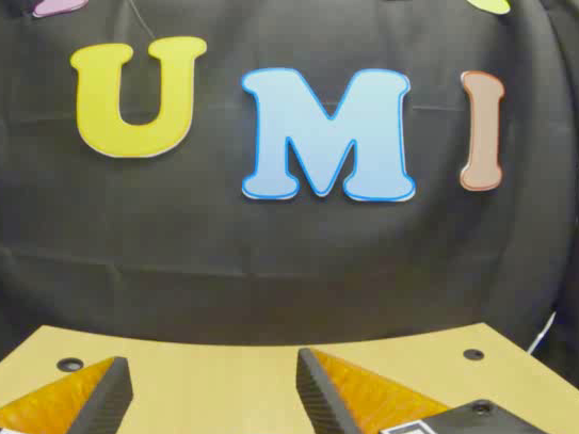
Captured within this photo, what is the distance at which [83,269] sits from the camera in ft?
2.33

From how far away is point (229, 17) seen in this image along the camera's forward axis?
2.212ft

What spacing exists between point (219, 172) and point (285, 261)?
10.87 inches

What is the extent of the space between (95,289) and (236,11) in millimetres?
853

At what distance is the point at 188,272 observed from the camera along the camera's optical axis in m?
0.76

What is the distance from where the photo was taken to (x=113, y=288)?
72.8 centimetres

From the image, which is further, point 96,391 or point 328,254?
point 328,254

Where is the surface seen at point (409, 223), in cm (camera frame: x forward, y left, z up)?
(78.6, -29.2, -1.9)

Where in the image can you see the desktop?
(187, 411)

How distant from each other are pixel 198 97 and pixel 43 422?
2.488 ft

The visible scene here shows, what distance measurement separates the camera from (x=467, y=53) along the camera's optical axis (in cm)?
73.4

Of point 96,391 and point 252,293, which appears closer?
point 96,391

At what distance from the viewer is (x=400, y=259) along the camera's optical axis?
80.2 centimetres

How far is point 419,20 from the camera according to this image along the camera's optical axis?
713 mm

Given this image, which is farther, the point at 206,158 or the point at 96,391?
the point at 206,158

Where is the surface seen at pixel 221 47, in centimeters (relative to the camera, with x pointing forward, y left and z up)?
(68.8, 13.8, 44.5)

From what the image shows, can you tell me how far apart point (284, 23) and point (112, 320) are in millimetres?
926

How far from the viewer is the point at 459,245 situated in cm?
80.8
